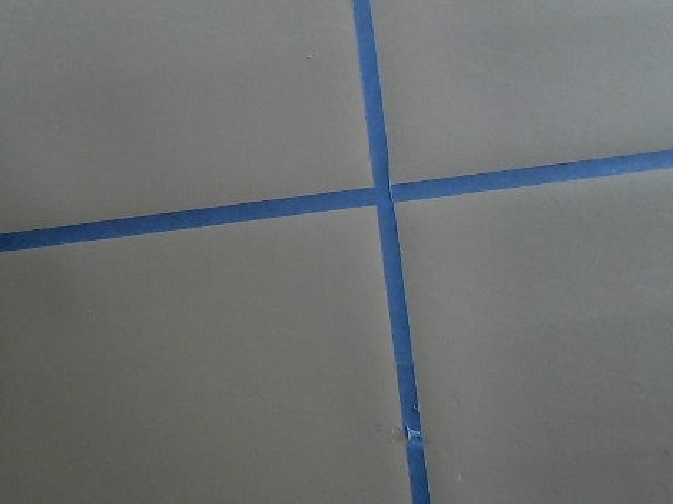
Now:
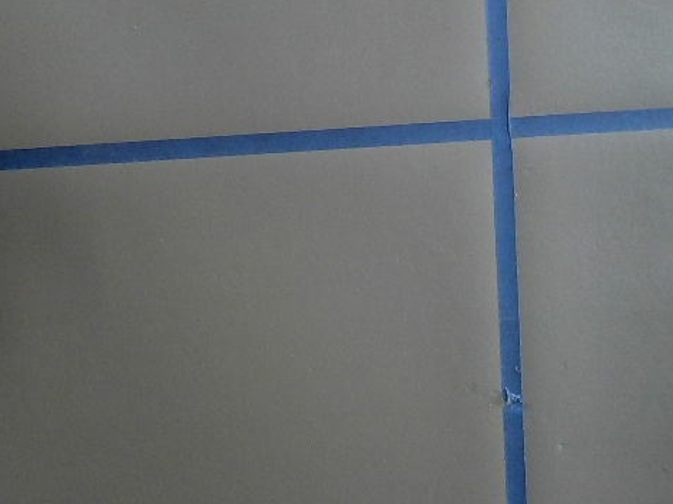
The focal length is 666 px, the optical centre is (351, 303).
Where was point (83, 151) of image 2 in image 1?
[17, 237]
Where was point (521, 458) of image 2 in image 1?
[425, 489]
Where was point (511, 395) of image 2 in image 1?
[412, 432]
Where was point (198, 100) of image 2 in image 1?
[115, 187]
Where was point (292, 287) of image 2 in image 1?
[209, 346]
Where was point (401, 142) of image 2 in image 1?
[297, 212]
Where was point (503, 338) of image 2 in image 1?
[400, 381]
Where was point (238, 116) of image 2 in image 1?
[151, 198]
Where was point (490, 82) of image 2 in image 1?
[371, 155]
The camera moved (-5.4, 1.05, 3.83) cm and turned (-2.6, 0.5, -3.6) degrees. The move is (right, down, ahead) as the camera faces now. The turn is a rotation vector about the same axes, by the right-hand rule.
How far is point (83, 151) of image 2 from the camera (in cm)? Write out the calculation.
In image 1: (17, 237)
Lens distortion: small
With the camera's turn undone = (17, 237) rotated by (2.6, -0.5, 3.6) degrees = (13, 185)
Parallax in x = 13 - 83 = -70 px
Pixels from centre = 13 - 351 = -338 px
Depth = (focal length * move right - pixels from centre * move ahead) / parallax = (666 * (-5.4) - (-338) * 3.83) / (-70) = (-3596.4 - (-1294.54)) / (-70) = -2301.86 / (-70) = 32.9 cm
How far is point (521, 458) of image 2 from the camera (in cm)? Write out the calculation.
In image 1: (425, 489)
Lens distortion: small
With the camera's turn undone = (425, 489) rotated by (2.6, -0.5, 3.6) degrees = (408, 461)
Parallax in x = 408 - 521 = -113 px
Pixels from centre = 408 - 351 = 57 px
Depth = (focal length * move right - pixels from centre * move ahead) / parallax = (666 * (-5.4) - 57 * 3.83) / (-113) = (-3596.4 - 218.31) / (-113) = -3814.71 / (-113) = 33.8 cm
